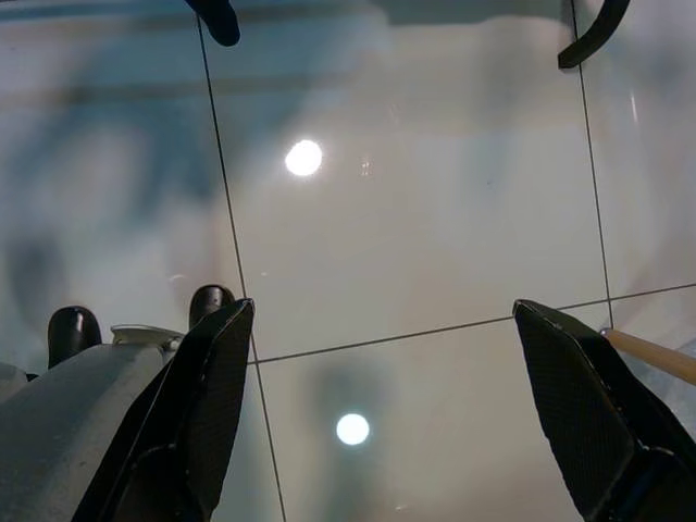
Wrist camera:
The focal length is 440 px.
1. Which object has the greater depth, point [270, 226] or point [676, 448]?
point [270, 226]
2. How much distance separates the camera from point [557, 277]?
70.8 cm
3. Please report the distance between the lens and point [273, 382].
65.6 cm
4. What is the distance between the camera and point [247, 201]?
64.1 cm
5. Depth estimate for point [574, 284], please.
71.3 cm
